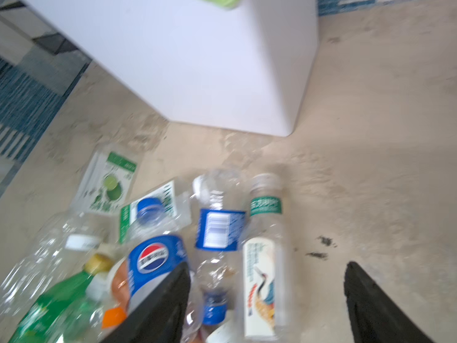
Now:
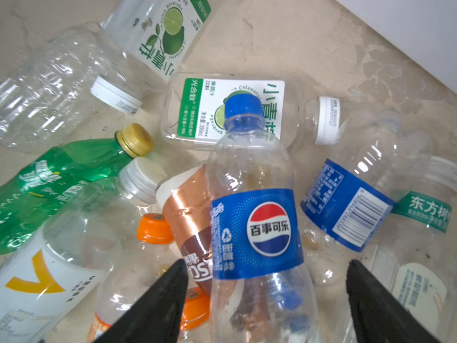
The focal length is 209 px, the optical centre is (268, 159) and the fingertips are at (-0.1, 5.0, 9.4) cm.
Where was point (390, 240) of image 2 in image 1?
[242, 233]
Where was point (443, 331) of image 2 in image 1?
[279, 269]
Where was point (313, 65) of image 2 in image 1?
[199, 162]
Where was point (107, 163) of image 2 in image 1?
[81, 288]
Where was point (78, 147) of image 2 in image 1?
[59, 286]
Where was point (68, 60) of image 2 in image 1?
[50, 235]
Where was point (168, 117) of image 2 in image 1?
[116, 237]
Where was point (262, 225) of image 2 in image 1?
[146, 258]
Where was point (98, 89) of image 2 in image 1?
[70, 242]
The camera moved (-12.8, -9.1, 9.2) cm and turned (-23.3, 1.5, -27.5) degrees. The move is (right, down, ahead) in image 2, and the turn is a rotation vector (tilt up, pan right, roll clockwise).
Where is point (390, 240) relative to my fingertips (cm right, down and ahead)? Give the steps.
Match in image 1: (242, 233)
Lens distortion: small
Without the rotation = (242, 233) rotated by (23.3, -1.5, 27.5) degrees = (227, 128)
Disparity in x = 227 − 390 = -163 px
Pixels from centre = 227 − 268 = -41 px
Depth = (focal length × move right − pixels from centre × move ahead) / disparity = (209 × (-12.8) − (-41) × 9.2) / (-163) = (-2675.2 − (-377.2)) / (-163) = -2298 / (-163) = 14.1 cm
Right of the camera ≈ 8.3 cm
Down from the camera ≈ 5.2 cm
From the fingertips = (right, down, depth) − fingertips = (8.3, 5.2, 14.1) − (-0.1, 5.0, 9.4) = (8.4, 0.2, 4.7) cm
Between the fingers? no
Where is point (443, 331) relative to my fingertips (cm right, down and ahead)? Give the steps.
Match in image 1: (279, 269)
Lens distortion: small
Without the rotation = (279, 269) rotated by (23.3, -1.5, 27.5) degrees = (245, 171)
Disparity in x = 245 − 443 = -198 px
Pixels from centre = 245 − 268 = -23 px
Depth = (focal length × move right − pixels from centre × move ahead) / disparity = (209 × (-12.8) − (-23) × 9.2) / (-198) = (-2675.2 − (-211.6)) / (-198) = -2463.6 / (-198) = 12.4 cm
Right of the camera ≈ 10.5 cm
Down from the camera ≈ 9.6 cm
From the fingertips = (right, down, depth) − fingertips = (10.5, 9.6, 12.4) − (-0.1, 5.0, 9.4) = (10.6, 4.6, 3.0) cm
Between the fingers? no
